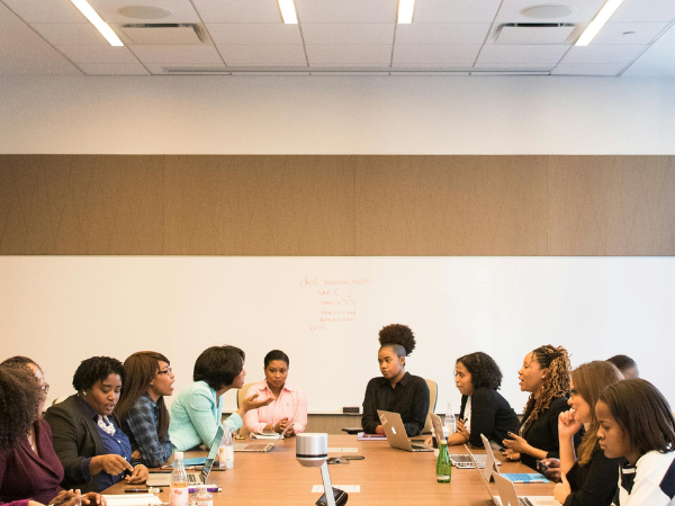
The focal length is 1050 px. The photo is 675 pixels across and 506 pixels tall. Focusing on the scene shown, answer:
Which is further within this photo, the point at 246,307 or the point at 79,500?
the point at 246,307

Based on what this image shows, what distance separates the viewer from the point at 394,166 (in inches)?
295

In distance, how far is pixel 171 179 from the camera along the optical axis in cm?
750

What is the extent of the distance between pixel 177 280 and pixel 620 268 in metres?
3.16

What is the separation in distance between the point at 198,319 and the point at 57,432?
10.5 feet

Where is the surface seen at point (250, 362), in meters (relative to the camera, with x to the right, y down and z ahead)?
(-0.62, 0.78, 7.48)

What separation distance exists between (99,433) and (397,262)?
134 inches

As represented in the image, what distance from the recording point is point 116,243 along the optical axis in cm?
750

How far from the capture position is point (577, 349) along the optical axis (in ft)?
24.3

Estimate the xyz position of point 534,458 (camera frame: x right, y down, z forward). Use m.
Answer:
(0.90, 0.94, 4.79)

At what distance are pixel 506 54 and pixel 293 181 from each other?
5.72ft

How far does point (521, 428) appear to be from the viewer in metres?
5.22

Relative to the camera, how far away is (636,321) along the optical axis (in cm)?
743

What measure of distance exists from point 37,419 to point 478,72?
4546 mm

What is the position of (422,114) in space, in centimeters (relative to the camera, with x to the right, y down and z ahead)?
(61, -100, 752)

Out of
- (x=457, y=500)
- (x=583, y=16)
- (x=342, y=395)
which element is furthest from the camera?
(x=342, y=395)

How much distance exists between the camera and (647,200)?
293 inches

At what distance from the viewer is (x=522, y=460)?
4955 mm

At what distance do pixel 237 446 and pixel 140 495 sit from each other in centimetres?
165

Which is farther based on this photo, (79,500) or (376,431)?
(376,431)

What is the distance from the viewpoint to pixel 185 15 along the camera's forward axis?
594 centimetres

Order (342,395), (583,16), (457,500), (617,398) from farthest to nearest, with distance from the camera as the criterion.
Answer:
(342,395), (583,16), (457,500), (617,398)

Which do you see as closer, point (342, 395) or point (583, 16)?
point (583, 16)
